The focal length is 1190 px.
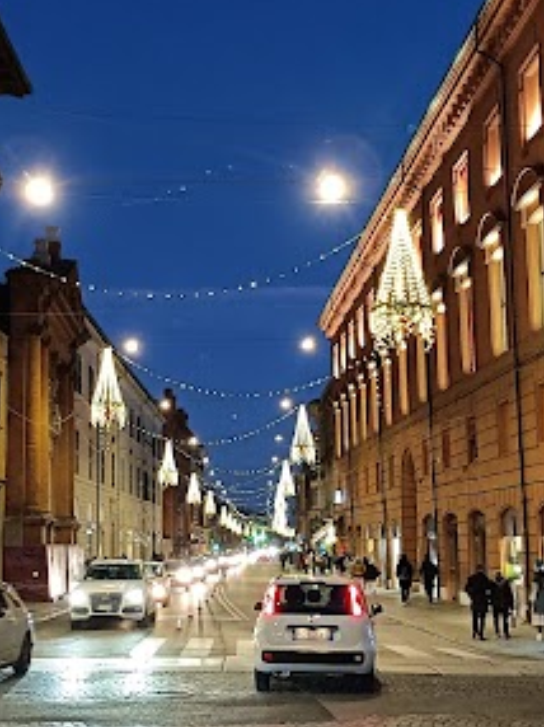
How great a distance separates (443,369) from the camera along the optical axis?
3959 centimetres

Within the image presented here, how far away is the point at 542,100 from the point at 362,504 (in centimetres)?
3375

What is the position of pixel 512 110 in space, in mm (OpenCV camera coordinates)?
(6116, -6459, 31015)

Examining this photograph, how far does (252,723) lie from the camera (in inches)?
492

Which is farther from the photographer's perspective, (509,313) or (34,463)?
(34,463)

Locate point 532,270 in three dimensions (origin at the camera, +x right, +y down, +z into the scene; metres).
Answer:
(6.34, -2.25, 29.58)

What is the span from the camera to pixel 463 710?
549 inches

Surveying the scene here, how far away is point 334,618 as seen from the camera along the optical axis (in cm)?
1585

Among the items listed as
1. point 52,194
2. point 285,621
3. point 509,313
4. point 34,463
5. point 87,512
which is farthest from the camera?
point 87,512

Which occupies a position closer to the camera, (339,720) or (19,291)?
(339,720)

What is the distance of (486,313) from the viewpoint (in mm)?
33762

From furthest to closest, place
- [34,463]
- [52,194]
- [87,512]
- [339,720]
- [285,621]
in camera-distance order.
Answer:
[87,512] → [34,463] → [52,194] → [285,621] → [339,720]

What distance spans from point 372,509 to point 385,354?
9178mm

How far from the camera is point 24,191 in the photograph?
71.5 feet

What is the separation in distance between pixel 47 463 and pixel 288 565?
31.1 metres

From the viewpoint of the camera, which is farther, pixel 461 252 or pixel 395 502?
pixel 395 502

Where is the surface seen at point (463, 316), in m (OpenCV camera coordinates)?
(5.78, -1.41, 36.44)

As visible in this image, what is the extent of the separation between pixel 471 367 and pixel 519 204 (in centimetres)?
705

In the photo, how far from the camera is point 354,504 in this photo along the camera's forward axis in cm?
6259

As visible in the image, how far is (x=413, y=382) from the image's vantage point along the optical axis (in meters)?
45.5

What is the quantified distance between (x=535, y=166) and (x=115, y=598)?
45.9ft

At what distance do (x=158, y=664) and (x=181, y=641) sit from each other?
5.06m

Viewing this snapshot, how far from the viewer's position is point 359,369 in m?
58.7
